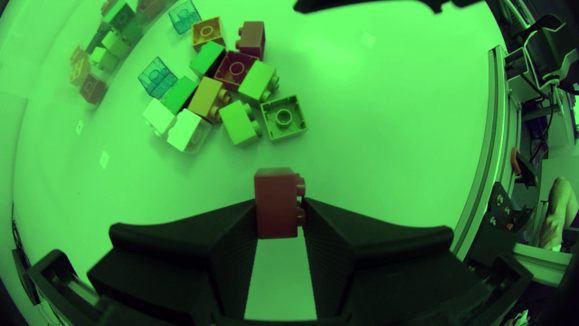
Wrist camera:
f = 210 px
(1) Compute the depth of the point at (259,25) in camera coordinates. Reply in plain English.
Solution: About 0.163 m from the camera.
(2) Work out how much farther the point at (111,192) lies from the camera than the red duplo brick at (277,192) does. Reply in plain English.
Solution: Approximately 0.083 m.
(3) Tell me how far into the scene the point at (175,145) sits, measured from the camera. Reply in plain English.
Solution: 0.152 m, roughly.
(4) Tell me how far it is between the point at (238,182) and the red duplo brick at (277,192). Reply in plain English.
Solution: They're about 0.095 m apart.
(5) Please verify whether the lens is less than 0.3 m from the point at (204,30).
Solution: Yes.
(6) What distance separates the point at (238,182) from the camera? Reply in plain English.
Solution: Close to 0.180 m.
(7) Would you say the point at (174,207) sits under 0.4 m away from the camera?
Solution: Yes.
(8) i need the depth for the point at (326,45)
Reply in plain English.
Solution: 0.195 m or so.
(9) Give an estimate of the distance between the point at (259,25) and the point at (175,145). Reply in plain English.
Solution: Roughly 0.128 m in a straight line.
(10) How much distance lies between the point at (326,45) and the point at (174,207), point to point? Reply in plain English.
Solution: 0.227 m or so.
